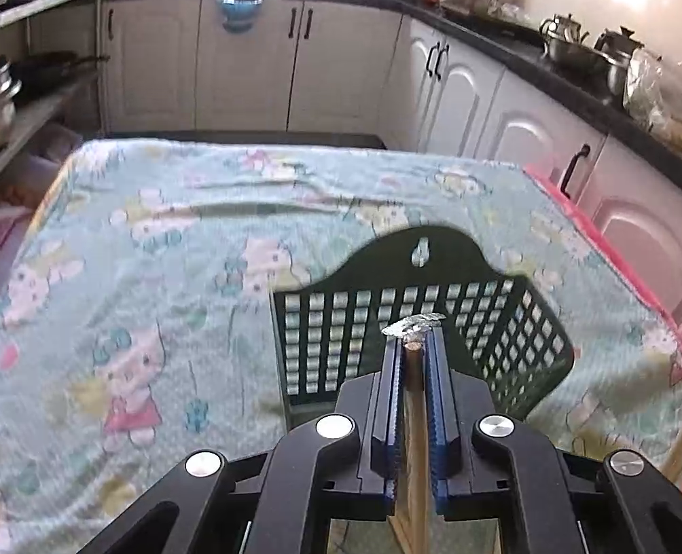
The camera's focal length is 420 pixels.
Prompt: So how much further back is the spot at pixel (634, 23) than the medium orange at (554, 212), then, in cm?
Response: I'd need a view that shows the medium orange, and this one doesn't.

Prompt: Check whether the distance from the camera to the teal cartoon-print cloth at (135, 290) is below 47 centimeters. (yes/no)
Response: Yes.

